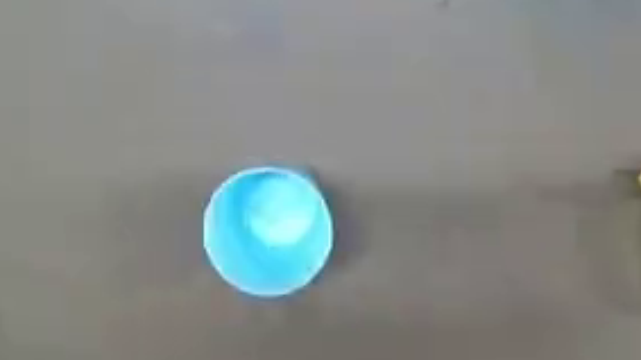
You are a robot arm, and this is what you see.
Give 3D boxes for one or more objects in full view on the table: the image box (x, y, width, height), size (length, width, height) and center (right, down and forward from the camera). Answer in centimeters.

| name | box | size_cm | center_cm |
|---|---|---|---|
| blue cup | [204, 168, 129, 129] | [7.5, 6.7, 6.7] | [-3.1, 3.0, 56.7] |

